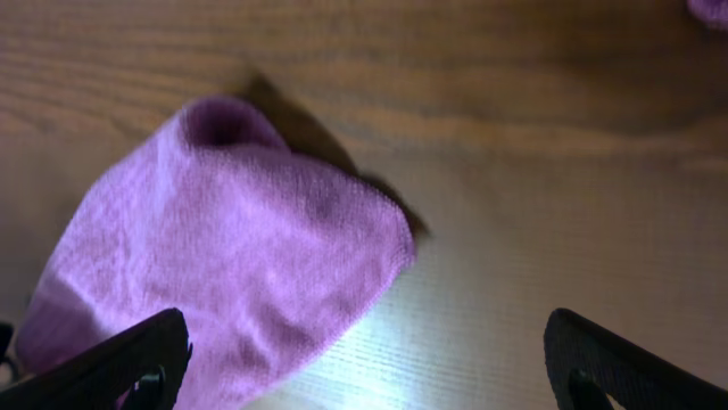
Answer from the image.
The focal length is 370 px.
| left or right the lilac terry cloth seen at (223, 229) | left |
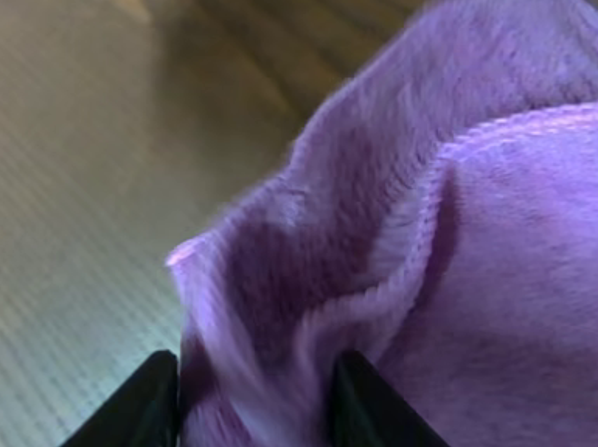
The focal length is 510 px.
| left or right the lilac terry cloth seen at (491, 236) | right |
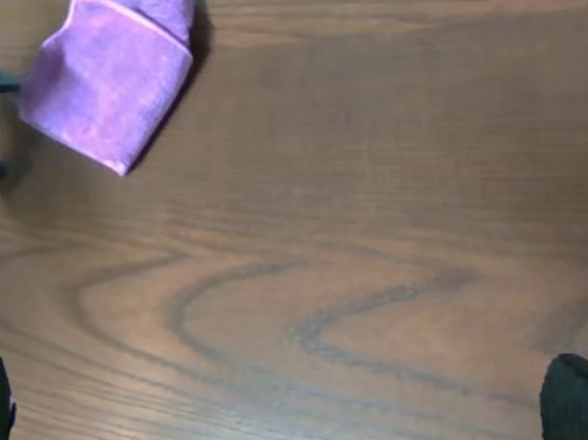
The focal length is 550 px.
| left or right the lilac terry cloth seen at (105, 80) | left |
